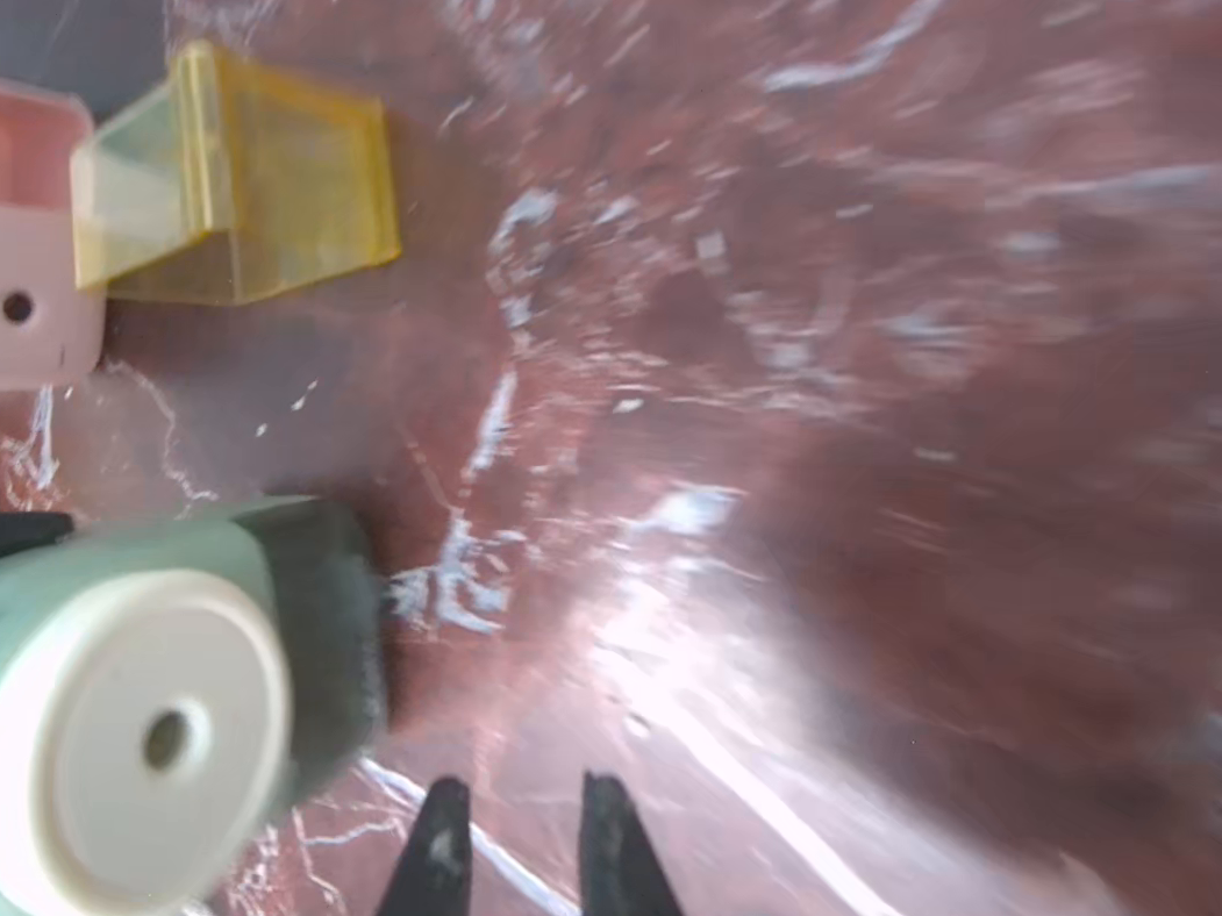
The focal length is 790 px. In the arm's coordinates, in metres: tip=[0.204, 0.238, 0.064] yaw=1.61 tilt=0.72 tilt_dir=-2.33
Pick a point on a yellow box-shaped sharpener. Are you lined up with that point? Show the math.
Yellow box-shaped sharpener: at (231, 185)
Going straight down, the gripper lands at: (686, 678)
Offset right in the image ≈ -0.068 m
Offset up in the image ≈ 0.083 m
Image right, in the arm's axes = (cos(yaw), sin(yaw)) = (cos(1.61), sin(1.61)) = (-0.039, 0.999)
Image up, in the arm's axes = (-sin(yaw), cos(yaw)) = (-0.999, -0.039)
Move = offset right × image right + offset up × image up = -0.068 × (-0.039, 0.999) + 0.083 × (-0.999, -0.039) = (-0.080, -0.071) m
Goal = tip + move = (0.204, 0.238) + (-0.080, -0.071) = (0.124, 0.167) m
Distance to move = √((-0.080)² + (-0.071)²) = 0.107 m
Lined up (within 0.02 m)? 0.107 ≥ 0.02, so no
